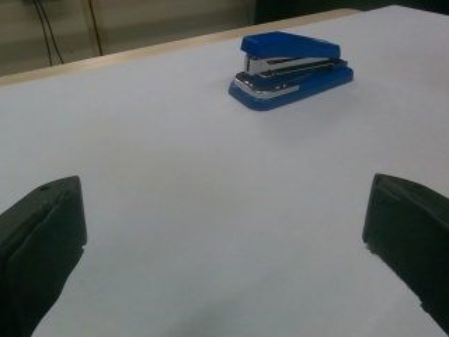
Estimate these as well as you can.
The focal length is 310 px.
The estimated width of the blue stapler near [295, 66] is 6.6 cm.
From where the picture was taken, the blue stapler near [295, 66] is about 29.7 cm away.
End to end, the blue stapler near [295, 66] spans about 11.2 cm.
